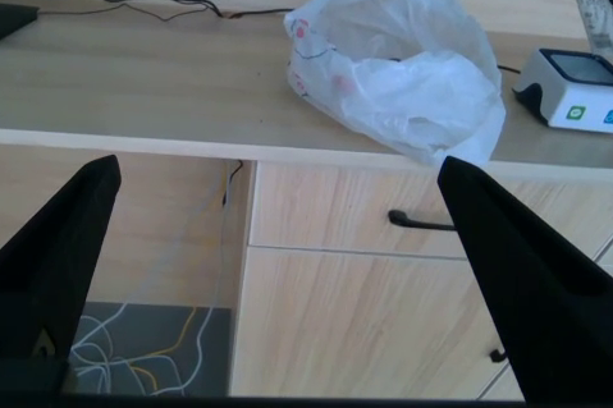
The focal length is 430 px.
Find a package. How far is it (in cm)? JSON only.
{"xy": [415, 100], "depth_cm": 40.0}
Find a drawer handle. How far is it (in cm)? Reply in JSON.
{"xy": [398, 218], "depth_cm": 49.4}
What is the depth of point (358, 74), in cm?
39.2
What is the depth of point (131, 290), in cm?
137.4
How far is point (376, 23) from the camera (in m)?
0.628
